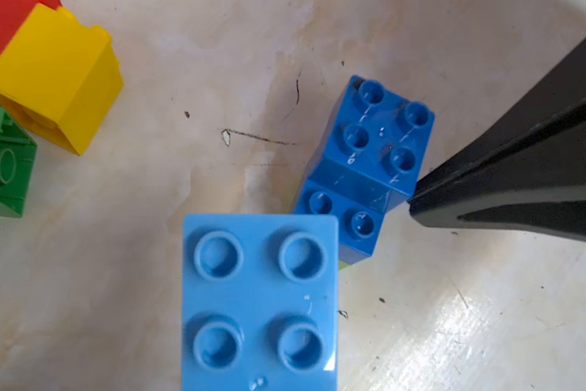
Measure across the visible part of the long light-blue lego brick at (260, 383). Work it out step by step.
Actual size ≈ 3.1 cm
Edge pixels: (182, 383), (336, 384)
Size in pixels = √((336 − 182)² + (384 − 383)²) = 154 px
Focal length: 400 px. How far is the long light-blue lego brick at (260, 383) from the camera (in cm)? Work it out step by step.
Depth = focal length × actual size ÷ size in pixels = 400 × 3.1 ÷ 154 = 8.1 cm
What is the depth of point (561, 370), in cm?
18.2
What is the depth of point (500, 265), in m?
0.190
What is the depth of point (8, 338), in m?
0.158
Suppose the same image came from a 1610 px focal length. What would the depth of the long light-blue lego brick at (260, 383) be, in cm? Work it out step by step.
Depth = focal length × actual size ÷ size in pixels = 1610 × 3.1 ÷ 154 = 32.4 cm
